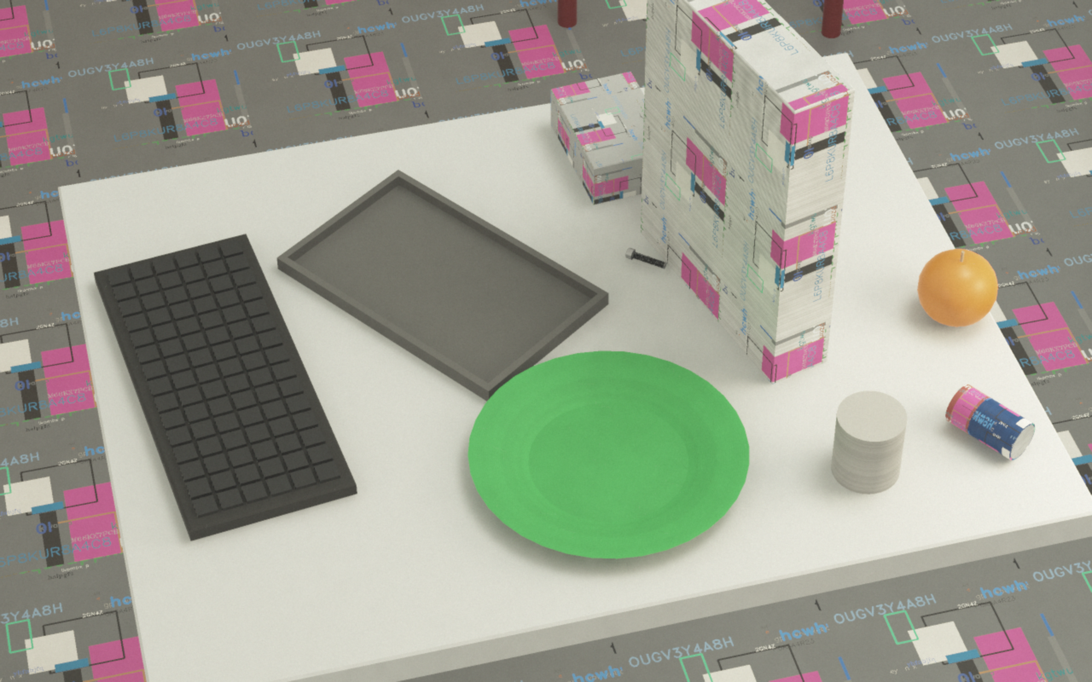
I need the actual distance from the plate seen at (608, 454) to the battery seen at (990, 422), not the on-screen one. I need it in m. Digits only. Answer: 0.3
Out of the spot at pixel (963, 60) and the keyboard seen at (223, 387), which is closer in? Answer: keyboard seen at (223, 387)
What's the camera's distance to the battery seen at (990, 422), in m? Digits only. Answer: 1.9
